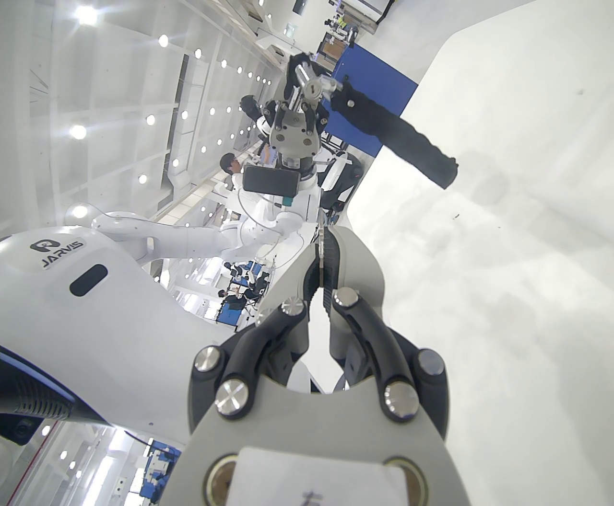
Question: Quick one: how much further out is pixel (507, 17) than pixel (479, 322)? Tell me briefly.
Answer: That's about 0.13 m.

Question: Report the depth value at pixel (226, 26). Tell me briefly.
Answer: 4.77 m, roughly.

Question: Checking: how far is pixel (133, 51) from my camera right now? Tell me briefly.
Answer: Somewhere near 3.31 m.

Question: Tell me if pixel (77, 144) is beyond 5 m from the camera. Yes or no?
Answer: No.

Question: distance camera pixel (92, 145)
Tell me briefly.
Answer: I'd say 3.43 m.

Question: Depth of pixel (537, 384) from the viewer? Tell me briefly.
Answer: Roughly 0.19 m from the viewpoint.

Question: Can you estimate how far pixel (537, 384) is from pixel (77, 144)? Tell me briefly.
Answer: About 4.99 m.

